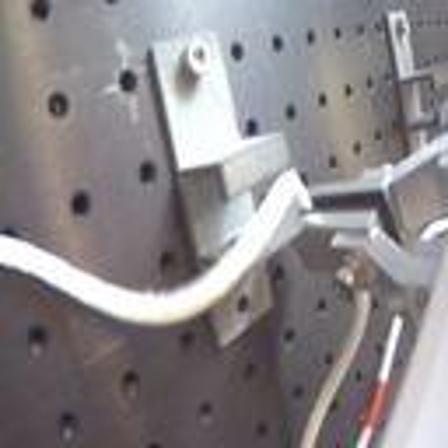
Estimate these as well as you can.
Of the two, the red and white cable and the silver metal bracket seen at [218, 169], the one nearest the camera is the silver metal bracket.
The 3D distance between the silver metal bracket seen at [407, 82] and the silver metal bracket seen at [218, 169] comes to 18 cm.
